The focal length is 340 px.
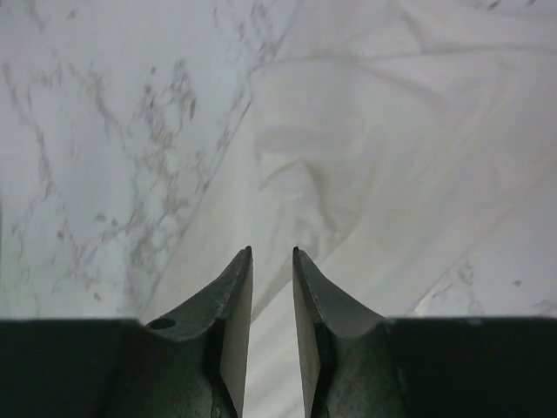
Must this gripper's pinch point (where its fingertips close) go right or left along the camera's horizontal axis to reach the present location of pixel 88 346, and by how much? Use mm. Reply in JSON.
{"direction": "left", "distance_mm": 16}

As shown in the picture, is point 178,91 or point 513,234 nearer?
point 513,234

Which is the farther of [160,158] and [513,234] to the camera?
[160,158]

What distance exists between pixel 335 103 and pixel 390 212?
0.357 ft

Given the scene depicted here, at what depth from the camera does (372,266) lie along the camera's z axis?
0.303 meters

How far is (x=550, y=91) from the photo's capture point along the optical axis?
0.856 feet

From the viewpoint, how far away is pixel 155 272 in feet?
1.197

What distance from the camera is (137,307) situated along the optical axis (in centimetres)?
37.4

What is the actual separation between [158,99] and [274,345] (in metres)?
0.275

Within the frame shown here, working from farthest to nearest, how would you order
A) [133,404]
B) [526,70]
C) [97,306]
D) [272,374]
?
[97,306], [272,374], [526,70], [133,404]

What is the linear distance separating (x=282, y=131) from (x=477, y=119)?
16.4 centimetres

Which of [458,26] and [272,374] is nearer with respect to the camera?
[458,26]

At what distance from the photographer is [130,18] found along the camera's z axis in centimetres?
35.6

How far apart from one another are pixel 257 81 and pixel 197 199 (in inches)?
5.11

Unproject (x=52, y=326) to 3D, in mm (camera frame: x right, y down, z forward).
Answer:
(-23, 12, 34)

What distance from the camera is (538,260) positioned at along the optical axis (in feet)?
0.885

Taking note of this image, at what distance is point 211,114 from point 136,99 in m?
0.091

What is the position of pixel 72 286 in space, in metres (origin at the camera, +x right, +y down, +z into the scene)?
(-0.240, 0.090, 0.396)

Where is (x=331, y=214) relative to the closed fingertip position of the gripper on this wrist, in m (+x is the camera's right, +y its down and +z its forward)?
(0.051, -0.016, 0.161)

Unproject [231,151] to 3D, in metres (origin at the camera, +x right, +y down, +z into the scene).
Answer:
(-0.044, -0.056, 0.333)

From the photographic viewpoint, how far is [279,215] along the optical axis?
1.061ft

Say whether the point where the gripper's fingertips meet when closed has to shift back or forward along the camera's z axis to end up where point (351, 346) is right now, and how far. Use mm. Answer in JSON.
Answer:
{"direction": "back", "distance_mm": 103}

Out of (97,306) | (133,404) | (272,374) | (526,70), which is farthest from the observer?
(97,306)

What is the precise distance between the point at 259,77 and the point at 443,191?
0.638 ft

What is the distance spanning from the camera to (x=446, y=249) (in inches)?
11.30

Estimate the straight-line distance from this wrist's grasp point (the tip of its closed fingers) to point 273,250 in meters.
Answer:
0.179

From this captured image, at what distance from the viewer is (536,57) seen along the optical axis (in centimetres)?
26.2
